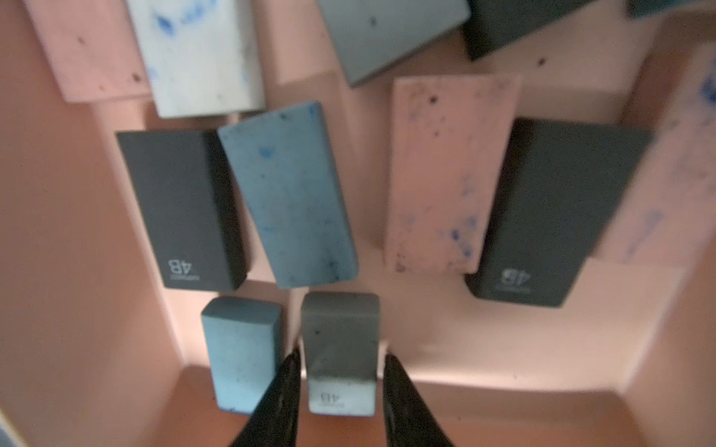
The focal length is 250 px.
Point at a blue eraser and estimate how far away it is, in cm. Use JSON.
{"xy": [241, 356], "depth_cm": 8.6}
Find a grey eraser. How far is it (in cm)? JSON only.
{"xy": [340, 348], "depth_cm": 8.2}
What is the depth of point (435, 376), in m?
0.097
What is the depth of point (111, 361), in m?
0.081
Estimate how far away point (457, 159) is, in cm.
5.9
